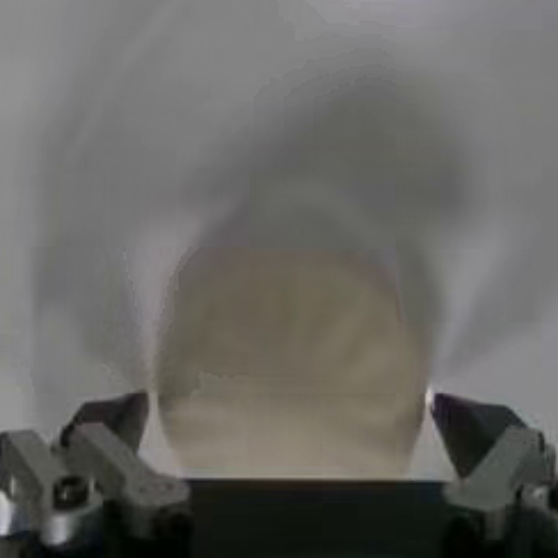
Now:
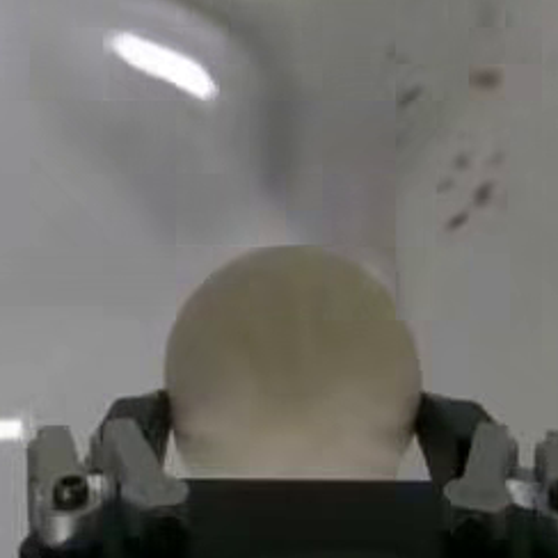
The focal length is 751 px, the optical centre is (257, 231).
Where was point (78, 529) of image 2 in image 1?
on the gripper
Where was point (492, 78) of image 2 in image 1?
out of view
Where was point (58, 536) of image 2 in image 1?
on the gripper
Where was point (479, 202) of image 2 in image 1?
out of view
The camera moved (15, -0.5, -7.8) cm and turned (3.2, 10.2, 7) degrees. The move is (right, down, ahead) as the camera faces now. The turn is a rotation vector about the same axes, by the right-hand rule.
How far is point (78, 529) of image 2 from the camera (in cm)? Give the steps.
Same point in image 1: it moves with the camera, so can't triangulate
Estimated depth ≈ 14.2 cm
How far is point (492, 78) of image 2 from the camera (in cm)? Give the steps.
Same point in image 1: out of view, so can't triangulate
Estimated depth ≈ 37.2 cm
